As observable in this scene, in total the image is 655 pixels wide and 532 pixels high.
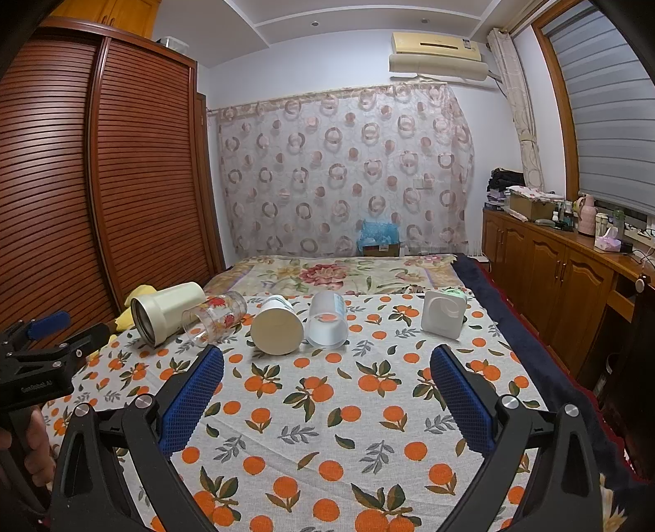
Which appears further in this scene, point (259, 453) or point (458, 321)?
point (458, 321)

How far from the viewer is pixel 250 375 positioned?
0.294m

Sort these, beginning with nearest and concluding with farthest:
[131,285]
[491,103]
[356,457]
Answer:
[356,457], [131,285], [491,103]

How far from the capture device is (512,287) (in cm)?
151.2

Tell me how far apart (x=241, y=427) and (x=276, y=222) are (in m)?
2.224

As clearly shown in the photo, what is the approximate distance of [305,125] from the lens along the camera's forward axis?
200.5 cm

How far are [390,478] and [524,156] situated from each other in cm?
228.1

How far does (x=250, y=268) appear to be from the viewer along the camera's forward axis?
147.3cm

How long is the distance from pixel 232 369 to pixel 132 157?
42.72 inches

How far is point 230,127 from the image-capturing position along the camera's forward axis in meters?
2.077

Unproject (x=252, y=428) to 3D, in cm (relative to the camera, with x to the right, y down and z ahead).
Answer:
(-7.6, 16.4, 21.4)

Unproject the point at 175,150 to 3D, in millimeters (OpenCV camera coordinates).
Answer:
(-814, -633, 1099)

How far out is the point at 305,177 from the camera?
2.161 m

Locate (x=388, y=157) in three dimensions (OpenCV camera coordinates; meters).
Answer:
(0.520, -0.935, 2.004)

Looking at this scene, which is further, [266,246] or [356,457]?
[266,246]

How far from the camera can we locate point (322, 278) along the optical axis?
4.417 feet

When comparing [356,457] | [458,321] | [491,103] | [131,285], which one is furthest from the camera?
[491,103]

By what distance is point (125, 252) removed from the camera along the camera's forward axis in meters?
0.816

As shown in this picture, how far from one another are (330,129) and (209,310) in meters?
2.074

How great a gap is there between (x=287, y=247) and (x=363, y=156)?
108.4 cm

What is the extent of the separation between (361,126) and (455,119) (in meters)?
0.841

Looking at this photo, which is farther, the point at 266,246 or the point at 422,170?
the point at 266,246

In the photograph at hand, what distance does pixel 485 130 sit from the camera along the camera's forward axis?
68.05 inches
